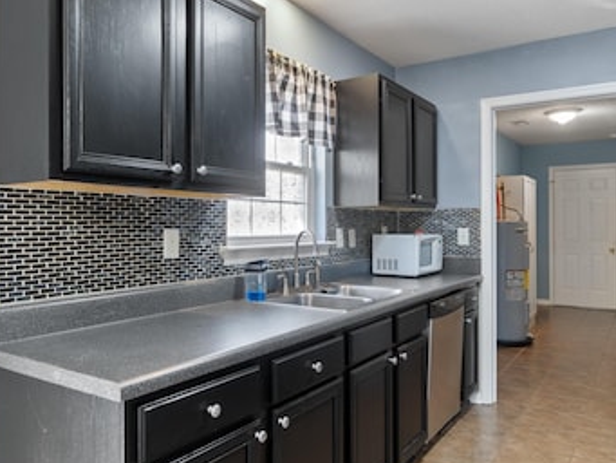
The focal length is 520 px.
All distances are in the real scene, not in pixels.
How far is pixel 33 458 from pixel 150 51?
1.24 metres

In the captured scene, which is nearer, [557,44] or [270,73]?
[270,73]

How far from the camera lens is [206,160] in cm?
183

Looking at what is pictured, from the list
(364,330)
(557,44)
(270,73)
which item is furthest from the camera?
(557,44)

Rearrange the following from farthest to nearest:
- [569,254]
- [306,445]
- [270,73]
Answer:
[569,254] > [270,73] > [306,445]

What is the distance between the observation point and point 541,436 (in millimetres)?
3039

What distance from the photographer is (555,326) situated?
6318 mm

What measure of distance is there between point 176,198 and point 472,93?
2.50 meters

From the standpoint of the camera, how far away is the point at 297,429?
1.71m

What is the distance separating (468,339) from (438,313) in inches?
26.9

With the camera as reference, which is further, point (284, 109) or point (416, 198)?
point (416, 198)

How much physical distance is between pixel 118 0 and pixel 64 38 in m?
0.24

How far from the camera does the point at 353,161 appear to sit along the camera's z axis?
10.4 feet

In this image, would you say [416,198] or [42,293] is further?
[416,198]

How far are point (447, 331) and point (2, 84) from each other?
244 cm

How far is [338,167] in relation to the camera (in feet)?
10.6

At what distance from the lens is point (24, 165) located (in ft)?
4.70

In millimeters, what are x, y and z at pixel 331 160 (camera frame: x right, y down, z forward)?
(144, -446, 3240)

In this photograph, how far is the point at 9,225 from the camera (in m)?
1.57

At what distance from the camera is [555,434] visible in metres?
3.06

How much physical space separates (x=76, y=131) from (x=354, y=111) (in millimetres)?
2026

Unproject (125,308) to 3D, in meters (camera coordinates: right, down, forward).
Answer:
(-0.67, 0.28, 1.87)

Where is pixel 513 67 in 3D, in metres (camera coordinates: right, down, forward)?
(1.41, -1.12, 3.58)
